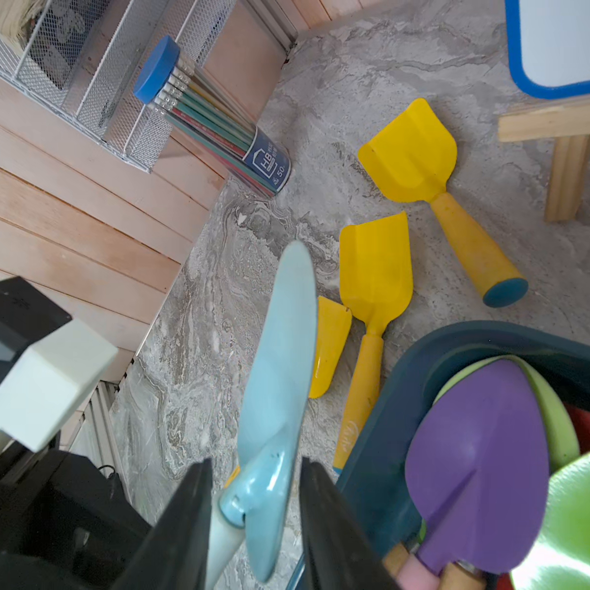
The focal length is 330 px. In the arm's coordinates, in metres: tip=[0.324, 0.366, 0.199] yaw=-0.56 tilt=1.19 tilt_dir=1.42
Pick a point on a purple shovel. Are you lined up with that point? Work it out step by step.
Purple shovel: pixel (479, 456)
Spot straight below the gripper: (451, 496)
Offset right in the picture ≈ 0.021 m
Offset up in the picture ≈ 0.018 m
Picture right, in the arm's axes = (cos(yaw), sin(yaw)) = (cos(-0.56), sin(-0.56)) = (0.847, -0.531)
Picture up, in the arm's axes = (-sin(yaw), cos(yaw)) = (0.531, 0.847)
Move = offset right × picture right + offset up × picture up = 0.021 × (0.847, -0.531) + 0.018 × (0.531, 0.847) = (0.027, 0.004) m
New position = tip + move = (0.324, 0.366) + (0.027, 0.004) = (0.351, 0.370) m
Distance to move = √(0.027² + 0.004²) = 0.027 m
Lined up (within 0.02 m)? 0.027 ≥ 0.02, so no
